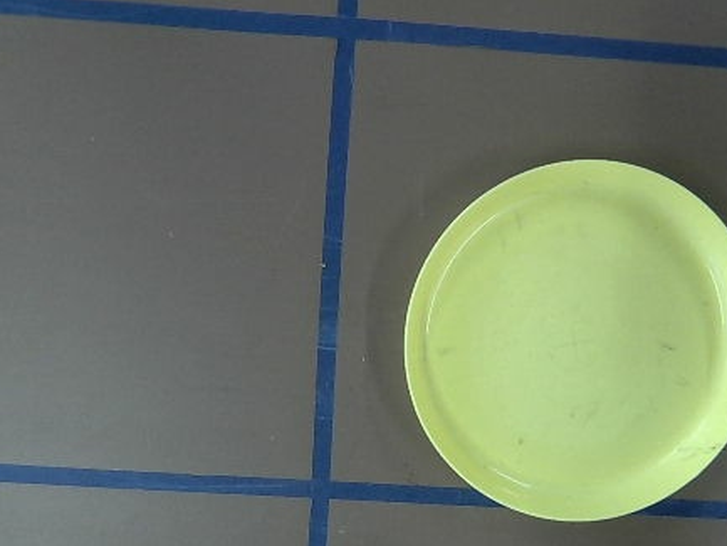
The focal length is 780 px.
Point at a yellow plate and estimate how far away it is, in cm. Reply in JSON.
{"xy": [583, 320], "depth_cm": 41.2}
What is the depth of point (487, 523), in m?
0.429
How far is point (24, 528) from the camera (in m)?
0.421
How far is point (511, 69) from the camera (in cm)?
39.6
